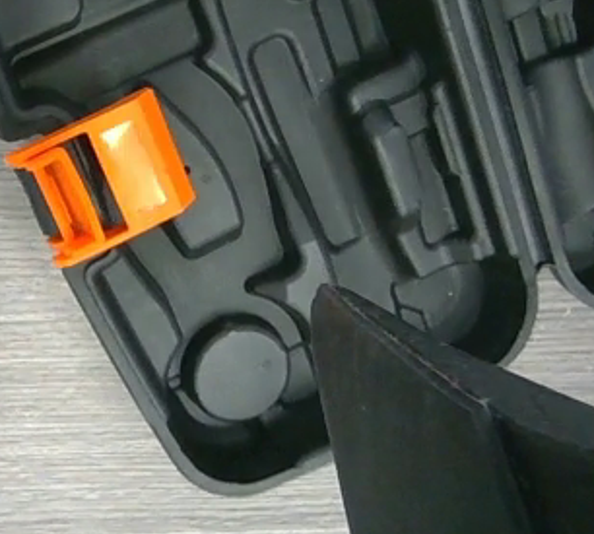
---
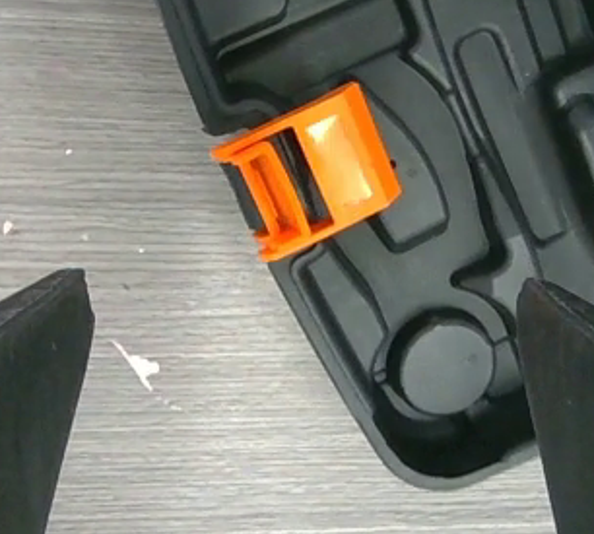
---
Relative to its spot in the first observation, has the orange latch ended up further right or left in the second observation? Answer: right
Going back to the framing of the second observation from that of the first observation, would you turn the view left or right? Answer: left
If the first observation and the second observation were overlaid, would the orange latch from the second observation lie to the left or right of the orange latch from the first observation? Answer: right
